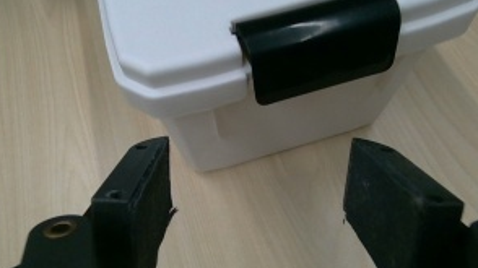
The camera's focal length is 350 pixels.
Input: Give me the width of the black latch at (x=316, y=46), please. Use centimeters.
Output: Roughly 3.5 cm
